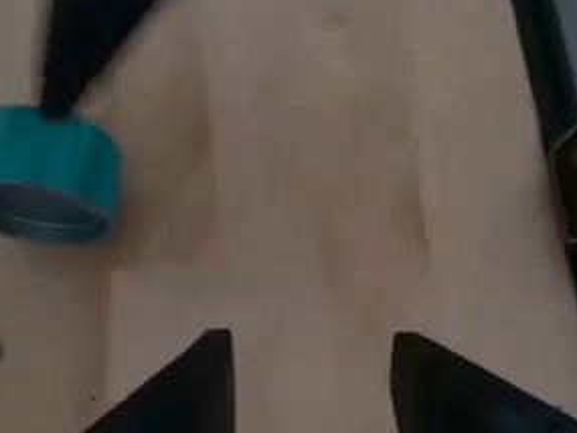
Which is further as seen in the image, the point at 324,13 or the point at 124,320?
the point at 324,13

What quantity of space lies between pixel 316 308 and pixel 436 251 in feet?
0.186

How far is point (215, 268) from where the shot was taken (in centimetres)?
28.3

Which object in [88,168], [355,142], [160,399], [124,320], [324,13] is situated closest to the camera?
[160,399]

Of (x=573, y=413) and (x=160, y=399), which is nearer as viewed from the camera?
(x=160, y=399)

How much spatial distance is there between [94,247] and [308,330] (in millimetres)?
101

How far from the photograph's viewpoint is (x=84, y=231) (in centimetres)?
26.7

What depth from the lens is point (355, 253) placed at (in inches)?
11.16

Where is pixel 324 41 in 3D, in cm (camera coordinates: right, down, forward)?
(1.7, -8.4, 32.3)

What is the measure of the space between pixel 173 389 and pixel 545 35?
296mm

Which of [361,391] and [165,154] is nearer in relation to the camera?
[361,391]

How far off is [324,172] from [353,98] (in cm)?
4.1

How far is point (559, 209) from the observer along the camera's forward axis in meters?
0.276

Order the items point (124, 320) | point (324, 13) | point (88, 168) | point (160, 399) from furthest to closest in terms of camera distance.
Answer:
point (324, 13), point (124, 320), point (88, 168), point (160, 399)

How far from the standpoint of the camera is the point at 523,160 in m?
0.297

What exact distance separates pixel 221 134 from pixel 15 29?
124mm

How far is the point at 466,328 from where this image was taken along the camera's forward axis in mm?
270

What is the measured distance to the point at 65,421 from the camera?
259 millimetres

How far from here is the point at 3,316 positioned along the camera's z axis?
0.276 m

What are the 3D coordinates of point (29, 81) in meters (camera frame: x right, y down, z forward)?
(-0.127, -0.066, 0.319)

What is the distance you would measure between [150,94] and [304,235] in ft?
0.338

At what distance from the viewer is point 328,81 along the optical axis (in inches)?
12.40

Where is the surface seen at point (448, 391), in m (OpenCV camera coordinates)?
(0.020, 0.022, 0.082)
